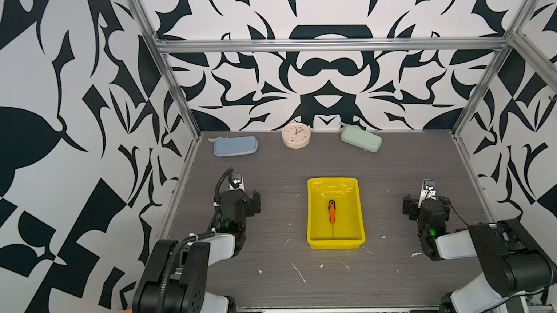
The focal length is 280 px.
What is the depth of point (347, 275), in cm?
85.2
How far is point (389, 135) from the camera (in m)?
1.239
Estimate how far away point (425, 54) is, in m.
0.998
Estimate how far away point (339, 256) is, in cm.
88.2
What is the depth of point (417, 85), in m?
1.112
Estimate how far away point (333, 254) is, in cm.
88.7
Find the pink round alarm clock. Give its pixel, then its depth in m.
(295, 135), 1.184 m
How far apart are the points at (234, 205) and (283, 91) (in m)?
0.577
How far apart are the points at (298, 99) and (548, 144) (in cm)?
85.5
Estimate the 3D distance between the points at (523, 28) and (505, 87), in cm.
19.0
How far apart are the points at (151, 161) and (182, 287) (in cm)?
65.5
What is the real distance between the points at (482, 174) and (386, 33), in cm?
67.1
